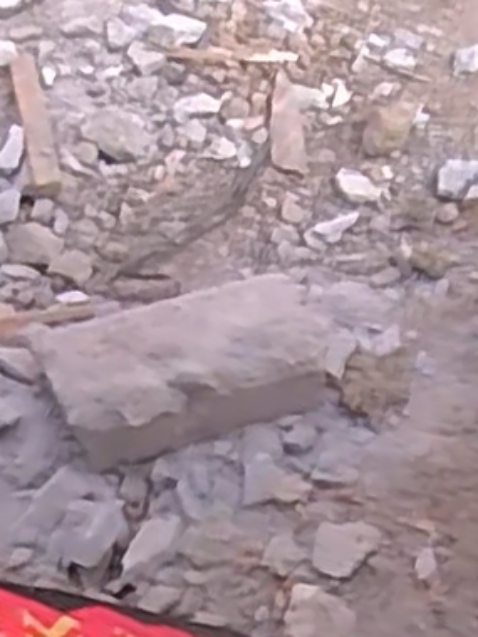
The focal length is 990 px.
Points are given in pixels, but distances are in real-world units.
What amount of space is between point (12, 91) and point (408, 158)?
0.402 metres

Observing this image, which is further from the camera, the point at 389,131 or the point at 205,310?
the point at 389,131

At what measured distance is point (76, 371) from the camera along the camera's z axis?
0.772 m

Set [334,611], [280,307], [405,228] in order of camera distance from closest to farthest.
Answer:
[334,611] → [280,307] → [405,228]

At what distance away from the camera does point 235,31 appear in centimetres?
105.8

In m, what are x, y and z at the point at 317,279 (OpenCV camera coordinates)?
(0.070, -0.035, 0.884)

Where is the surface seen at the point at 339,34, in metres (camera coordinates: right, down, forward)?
(0.110, -0.312, 1.063)

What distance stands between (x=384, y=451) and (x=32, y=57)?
56.5 cm

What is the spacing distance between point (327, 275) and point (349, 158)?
0.140 m

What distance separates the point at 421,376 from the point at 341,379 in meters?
0.065

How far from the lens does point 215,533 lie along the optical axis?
753 mm

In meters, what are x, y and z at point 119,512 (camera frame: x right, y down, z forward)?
(-0.085, 0.138, 0.760)

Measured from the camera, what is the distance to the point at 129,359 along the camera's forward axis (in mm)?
768

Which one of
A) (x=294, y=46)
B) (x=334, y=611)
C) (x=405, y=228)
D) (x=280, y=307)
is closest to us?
(x=334, y=611)

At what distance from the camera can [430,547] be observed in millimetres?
719

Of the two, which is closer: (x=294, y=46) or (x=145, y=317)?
(x=145, y=317)

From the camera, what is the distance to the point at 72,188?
93.2 cm

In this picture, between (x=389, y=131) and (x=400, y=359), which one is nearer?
(x=400, y=359)

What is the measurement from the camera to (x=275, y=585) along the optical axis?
74.0 centimetres

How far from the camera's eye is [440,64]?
3.339ft

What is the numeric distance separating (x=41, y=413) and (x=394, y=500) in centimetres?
28.3

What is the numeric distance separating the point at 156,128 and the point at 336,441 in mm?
380

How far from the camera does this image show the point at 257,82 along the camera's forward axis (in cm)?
101.5
